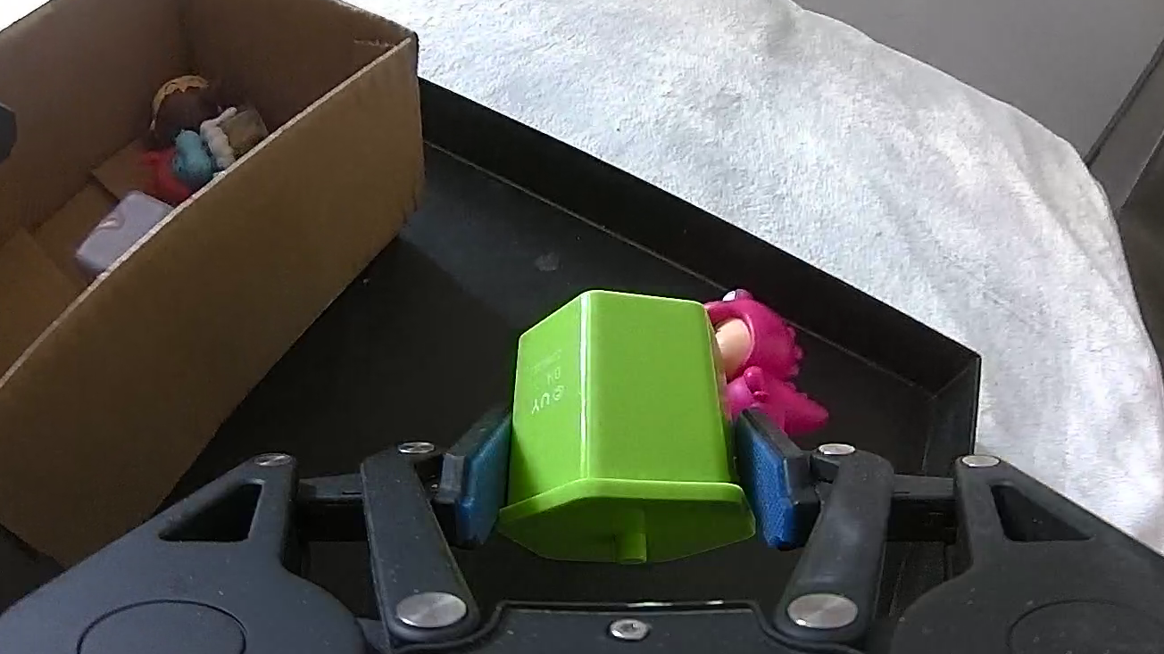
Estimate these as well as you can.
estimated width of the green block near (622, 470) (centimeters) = 4.1
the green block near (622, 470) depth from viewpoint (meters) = 0.106
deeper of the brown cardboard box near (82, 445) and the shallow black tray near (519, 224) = shallow black tray
